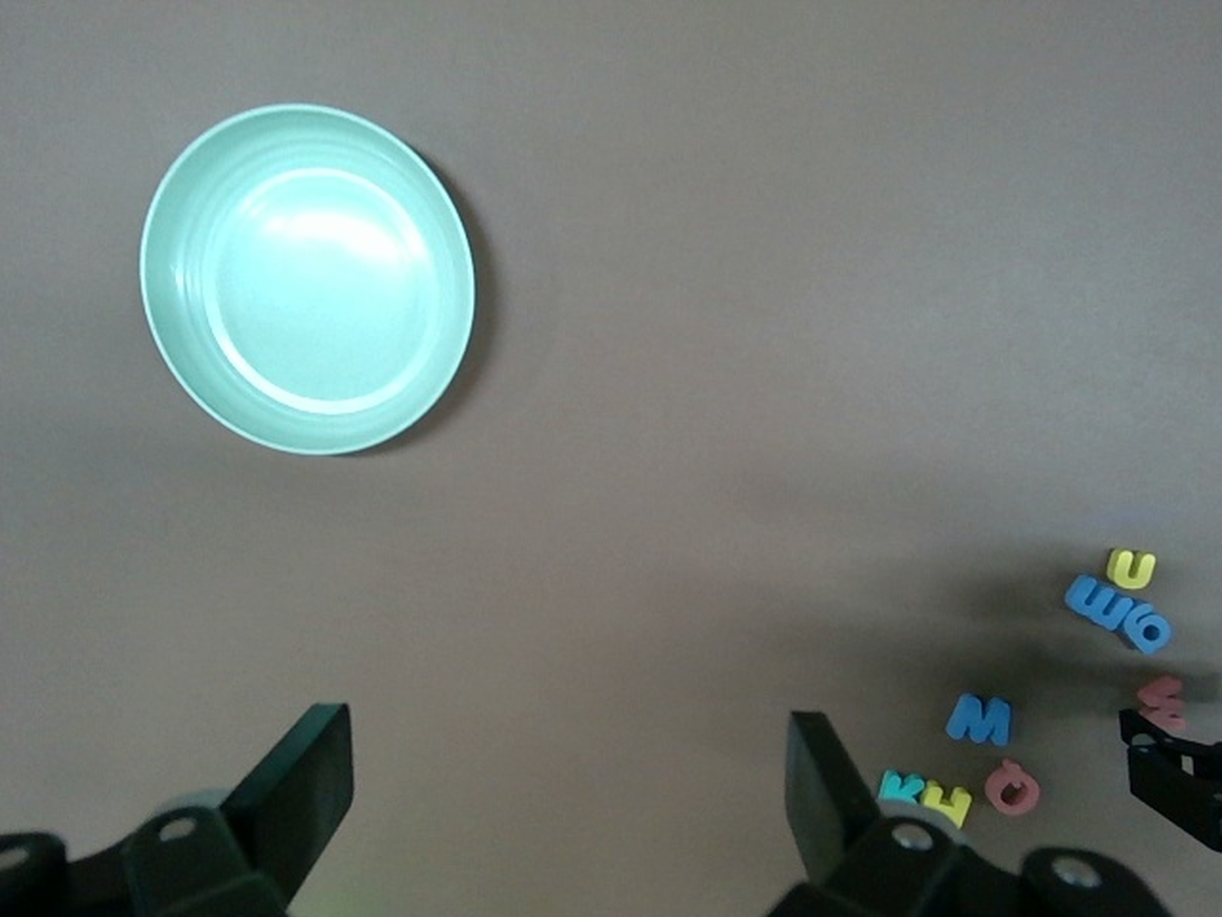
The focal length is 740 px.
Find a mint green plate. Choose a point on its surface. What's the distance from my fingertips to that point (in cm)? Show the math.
Where the fingertips would meet: at (570, 746), depth: about 16.4 cm
Mint green plate: at (308, 277), depth: about 44.7 cm
Forward = object depth - fingertip depth = 44.7 - 16.4 = 28.3 cm
Right of the fingertips: about -17.7 cm
Down from the fingertips: about -17.6 cm
Straight-line distance = sqrt(forward^2 + right^2 + down^2) = sqrt(28.3^2 + (-17.7)^2 + (-17.6)^2) = 37.7 cm
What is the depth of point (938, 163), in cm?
42.8
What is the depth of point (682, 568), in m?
0.479
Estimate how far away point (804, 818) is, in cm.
13.6
